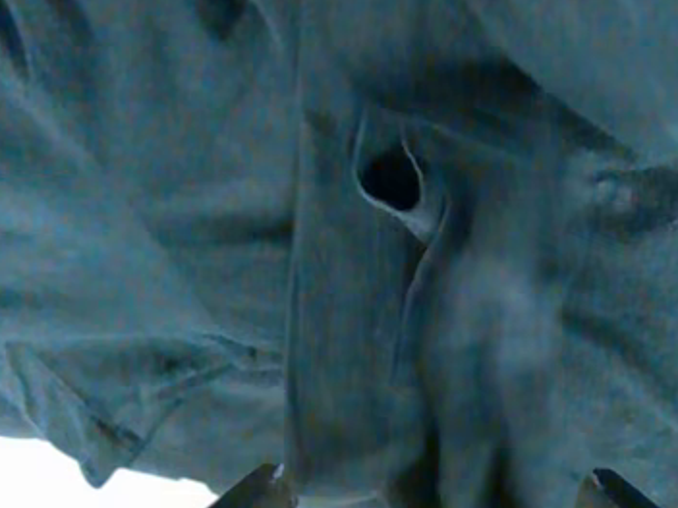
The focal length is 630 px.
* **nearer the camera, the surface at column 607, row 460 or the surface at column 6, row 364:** the surface at column 607, row 460
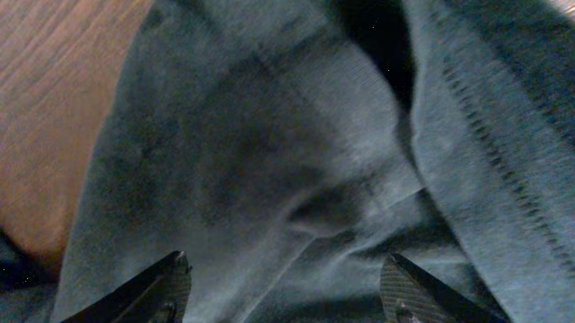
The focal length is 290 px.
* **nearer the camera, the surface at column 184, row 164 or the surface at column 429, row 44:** the surface at column 429, row 44
